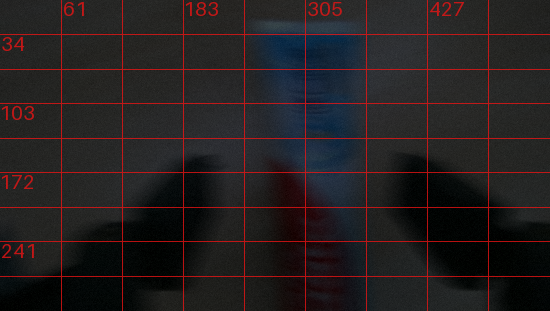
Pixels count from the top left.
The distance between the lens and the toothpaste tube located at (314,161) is thirteen centimetres.
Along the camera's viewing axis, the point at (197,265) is fifteen centimetres out.
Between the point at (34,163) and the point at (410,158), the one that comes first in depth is the point at (410,158).
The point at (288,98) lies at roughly fourteen centimetres from the camera.
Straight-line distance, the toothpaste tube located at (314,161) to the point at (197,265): nine centimetres.
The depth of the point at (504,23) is seventeen centimetres.
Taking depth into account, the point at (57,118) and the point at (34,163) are three centimetres apart.
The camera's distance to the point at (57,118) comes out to sixteen centimetres.
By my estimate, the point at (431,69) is seventeen centimetres from the camera.
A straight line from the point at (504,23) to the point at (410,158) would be fifteen centimetres long.
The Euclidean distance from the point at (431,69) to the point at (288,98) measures nine centimetres.
